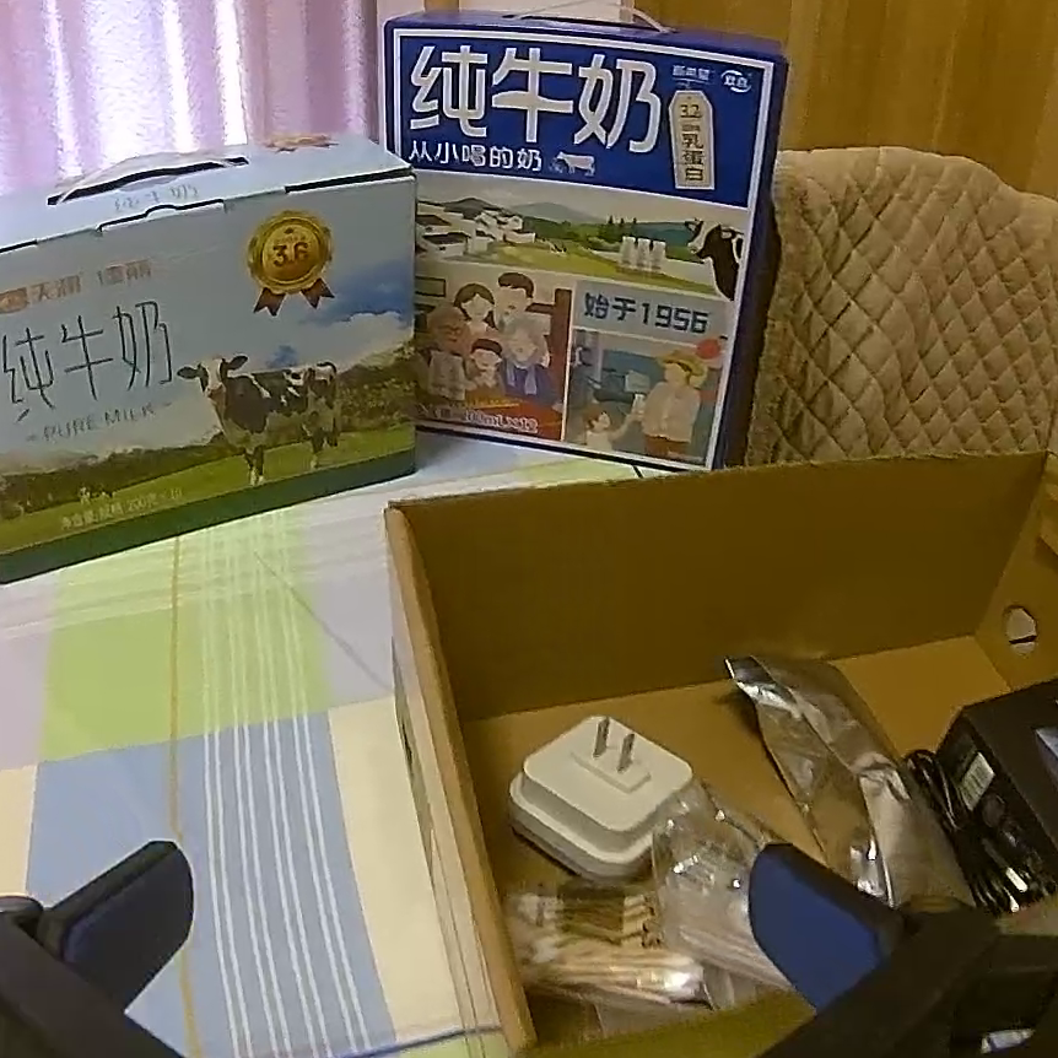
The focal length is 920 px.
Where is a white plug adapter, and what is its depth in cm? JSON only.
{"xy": [590, 800], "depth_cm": 34.4}
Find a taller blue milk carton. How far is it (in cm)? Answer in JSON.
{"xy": [590, 168], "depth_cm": 46.3}
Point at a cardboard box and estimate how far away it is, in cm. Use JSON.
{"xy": [154, 345], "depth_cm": 44.0}
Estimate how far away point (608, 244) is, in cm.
49.2
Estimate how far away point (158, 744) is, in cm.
41.1
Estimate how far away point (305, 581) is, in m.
0.50
